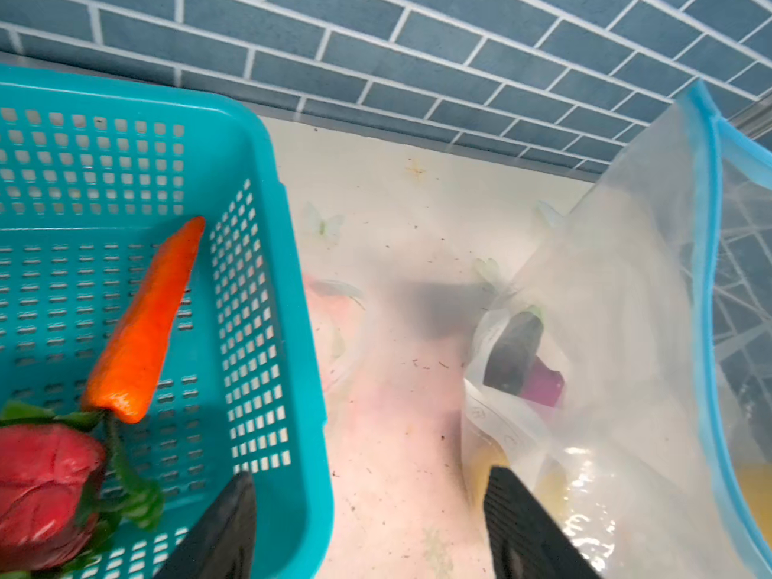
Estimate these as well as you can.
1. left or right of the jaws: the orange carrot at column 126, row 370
Left.
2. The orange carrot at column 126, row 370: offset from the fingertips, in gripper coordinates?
Left by 14.1 cm, down by 7.3 cm, forward by 12.2 cm.
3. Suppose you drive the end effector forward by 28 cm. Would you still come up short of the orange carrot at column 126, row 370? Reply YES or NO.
NO.
